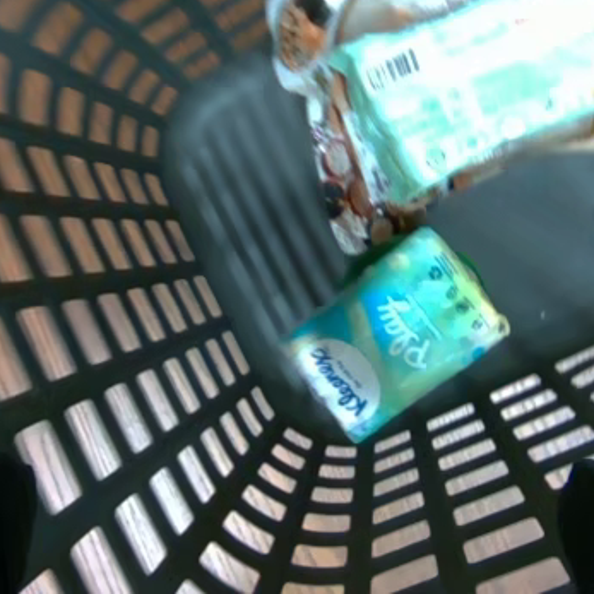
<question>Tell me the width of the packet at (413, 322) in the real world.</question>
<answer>0.049 m</answer>
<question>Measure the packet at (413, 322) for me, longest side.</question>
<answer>0.076 m</answer>
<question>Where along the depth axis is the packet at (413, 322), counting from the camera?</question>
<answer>0.209 m</answer>
